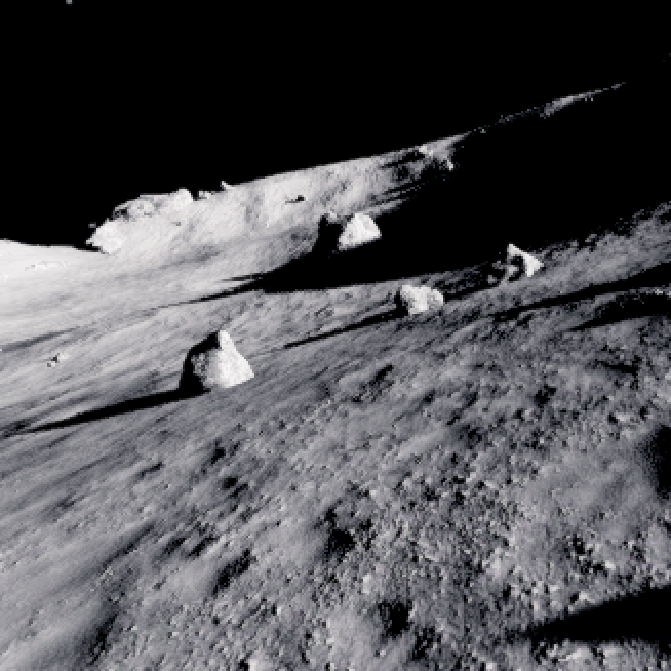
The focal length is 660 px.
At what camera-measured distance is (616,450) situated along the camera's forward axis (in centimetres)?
626

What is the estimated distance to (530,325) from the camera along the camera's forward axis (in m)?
11.9

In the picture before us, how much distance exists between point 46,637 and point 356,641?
3.15 metres

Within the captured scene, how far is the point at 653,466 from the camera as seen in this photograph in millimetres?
5775

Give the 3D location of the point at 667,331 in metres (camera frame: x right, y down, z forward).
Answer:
(4.64, -0.06, 8.80)

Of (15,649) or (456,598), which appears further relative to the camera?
(15,649)

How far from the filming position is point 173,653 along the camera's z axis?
578 cm

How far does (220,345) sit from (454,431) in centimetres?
852

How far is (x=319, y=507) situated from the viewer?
7378 mm

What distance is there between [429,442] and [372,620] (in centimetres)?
307

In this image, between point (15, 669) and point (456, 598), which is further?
point (15, 669)

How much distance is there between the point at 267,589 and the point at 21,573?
3.57m

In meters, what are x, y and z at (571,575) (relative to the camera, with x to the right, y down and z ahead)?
(1.71, 1.67, 4.90)

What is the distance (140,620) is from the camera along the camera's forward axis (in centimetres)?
644

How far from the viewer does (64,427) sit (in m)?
16.9

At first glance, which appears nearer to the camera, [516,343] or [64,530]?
[64,530]

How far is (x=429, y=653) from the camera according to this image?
476 centimetres

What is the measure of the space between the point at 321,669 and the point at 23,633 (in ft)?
11.0

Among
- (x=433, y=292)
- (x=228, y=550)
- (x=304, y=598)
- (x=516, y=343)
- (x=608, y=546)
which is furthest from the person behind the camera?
(x=433, y=292)

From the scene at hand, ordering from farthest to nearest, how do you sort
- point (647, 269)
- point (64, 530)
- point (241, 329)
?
point (241, 329)
point (647, 269)
point (64, 530)

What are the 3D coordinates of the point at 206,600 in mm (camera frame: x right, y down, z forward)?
(-1060, 2215, 6383)

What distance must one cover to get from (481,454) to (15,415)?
61.1 feet

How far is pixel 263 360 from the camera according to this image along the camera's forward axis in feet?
62.8
